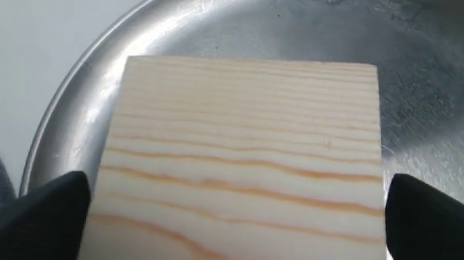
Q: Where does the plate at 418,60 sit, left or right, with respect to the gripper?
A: Right.
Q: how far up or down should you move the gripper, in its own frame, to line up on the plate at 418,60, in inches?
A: 1 in up.
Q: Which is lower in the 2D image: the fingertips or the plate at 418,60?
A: The fingertips.
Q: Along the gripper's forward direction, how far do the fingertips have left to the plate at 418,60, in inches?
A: 4 in.
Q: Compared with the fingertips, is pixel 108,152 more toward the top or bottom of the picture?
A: Top.
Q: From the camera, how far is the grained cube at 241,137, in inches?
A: 4 in.
